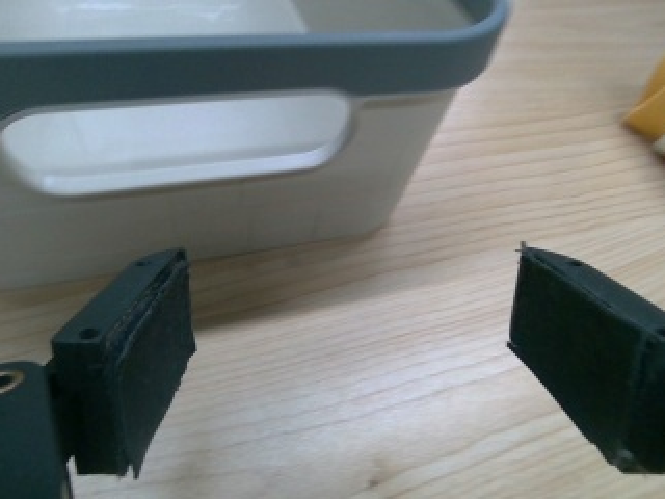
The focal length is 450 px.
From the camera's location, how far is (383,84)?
11.6 cm

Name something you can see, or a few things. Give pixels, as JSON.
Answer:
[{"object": "basket", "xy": [175, 156]}]

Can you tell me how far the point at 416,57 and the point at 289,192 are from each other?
5.5 centimetres

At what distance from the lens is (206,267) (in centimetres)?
16.8

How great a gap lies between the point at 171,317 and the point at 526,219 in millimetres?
178

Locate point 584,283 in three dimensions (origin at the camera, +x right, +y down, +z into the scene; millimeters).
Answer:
(45, 6, 83)

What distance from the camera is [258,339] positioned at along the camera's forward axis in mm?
154

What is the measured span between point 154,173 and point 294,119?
12.1cm

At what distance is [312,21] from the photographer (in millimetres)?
272

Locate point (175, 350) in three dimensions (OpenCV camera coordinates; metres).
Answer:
(-0.031, 0.020, 0.087)

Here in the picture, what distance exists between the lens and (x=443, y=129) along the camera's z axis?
0.809ft

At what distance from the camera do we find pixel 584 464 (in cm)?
14.7

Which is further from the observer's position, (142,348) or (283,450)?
(283,450)

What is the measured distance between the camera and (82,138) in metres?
0.198

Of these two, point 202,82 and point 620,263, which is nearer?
point 202,82

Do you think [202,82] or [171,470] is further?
[171,470]

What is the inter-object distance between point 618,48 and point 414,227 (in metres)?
0.268

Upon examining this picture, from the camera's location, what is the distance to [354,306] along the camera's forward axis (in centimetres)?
16.9
